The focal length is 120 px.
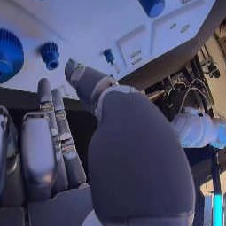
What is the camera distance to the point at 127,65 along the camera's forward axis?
27.3 cm

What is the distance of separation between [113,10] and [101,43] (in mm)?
54

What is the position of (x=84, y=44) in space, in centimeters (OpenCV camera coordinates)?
(-3.8, -7.8, 15.5)

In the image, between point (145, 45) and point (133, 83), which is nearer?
point (145, 45)

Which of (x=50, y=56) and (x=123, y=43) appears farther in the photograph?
(x=123, y=43)

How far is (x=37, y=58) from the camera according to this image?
12.6cm

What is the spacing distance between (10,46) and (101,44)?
12.8 centimetres

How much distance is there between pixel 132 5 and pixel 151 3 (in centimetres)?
6.9

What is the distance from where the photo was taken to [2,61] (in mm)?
75

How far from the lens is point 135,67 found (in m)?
0.312

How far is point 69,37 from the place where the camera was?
0.129 meters

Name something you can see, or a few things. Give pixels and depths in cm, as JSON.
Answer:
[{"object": "small blue gear", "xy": [49, 51], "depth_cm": 11.8}]

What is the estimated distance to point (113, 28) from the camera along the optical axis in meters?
0.152

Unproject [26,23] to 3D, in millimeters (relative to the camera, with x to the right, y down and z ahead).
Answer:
(-78, -70, 80)

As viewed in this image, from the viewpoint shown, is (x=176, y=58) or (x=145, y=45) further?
(x=176, y=58)

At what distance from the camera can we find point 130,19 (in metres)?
0.149

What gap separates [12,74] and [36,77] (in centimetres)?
5.9

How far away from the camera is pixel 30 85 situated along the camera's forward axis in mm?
163
